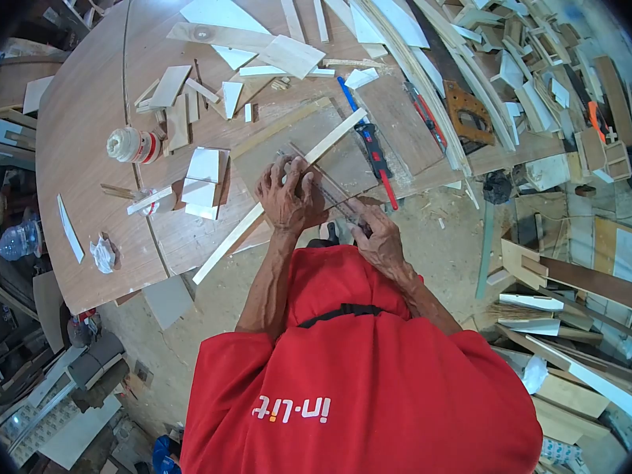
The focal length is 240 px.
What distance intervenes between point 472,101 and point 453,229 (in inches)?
40.08

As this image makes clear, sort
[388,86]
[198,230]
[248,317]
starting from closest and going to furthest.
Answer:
[248,317]
[388,86]
[198,230]

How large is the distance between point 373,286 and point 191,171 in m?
0.44

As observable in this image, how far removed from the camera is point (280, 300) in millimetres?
401

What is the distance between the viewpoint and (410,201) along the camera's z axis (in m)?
1.23

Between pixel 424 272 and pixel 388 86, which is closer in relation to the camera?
pixel 388 86

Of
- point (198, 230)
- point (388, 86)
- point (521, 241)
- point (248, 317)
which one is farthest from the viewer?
point (521, 241)

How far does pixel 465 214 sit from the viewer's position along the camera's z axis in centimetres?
125.1

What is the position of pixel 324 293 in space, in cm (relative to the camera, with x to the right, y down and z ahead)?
(1.4, 9.7, 40.9)

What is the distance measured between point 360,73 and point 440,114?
19.1cm

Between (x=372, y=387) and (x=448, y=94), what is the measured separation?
1.800 feet

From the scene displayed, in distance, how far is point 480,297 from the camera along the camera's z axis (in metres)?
1.33

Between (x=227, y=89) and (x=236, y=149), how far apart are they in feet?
0.50

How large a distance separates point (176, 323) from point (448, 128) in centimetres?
181.5

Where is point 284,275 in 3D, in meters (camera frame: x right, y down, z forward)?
(-0.055, 0.067, 0.421)

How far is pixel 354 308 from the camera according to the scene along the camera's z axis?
1.187 ft

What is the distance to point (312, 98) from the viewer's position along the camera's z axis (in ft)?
1.49

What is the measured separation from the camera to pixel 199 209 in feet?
1.65

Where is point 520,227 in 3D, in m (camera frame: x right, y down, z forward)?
(1.403, -0.082, 1.234)

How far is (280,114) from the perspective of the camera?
0.47m

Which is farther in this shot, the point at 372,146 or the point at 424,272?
the point at 424,272

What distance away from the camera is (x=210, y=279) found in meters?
1.36

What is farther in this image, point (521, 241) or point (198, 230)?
point (521, 241)
